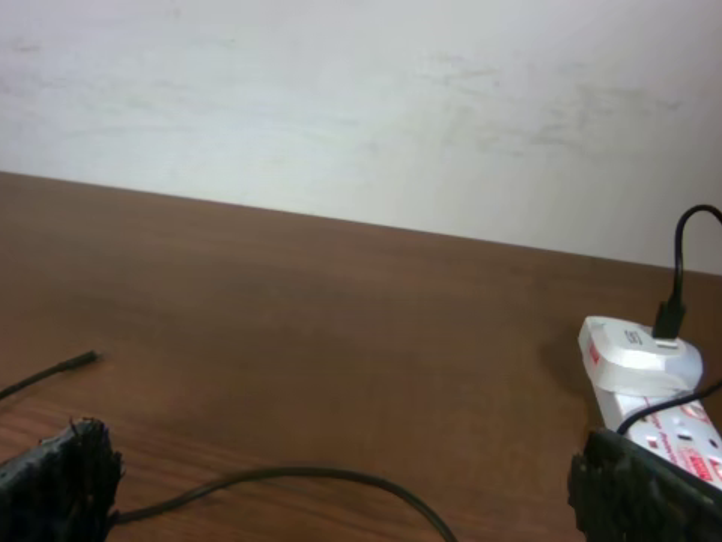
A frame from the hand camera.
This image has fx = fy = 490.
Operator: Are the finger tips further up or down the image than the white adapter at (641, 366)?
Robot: Down.
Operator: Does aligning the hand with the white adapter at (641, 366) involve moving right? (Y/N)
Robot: Y.
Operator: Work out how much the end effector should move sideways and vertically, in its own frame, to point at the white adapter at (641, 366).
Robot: Right 194 mm, down 124 mm.
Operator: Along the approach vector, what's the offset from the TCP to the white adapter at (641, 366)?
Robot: ~199 mm.
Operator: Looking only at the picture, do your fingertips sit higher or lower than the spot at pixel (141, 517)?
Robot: Higher.
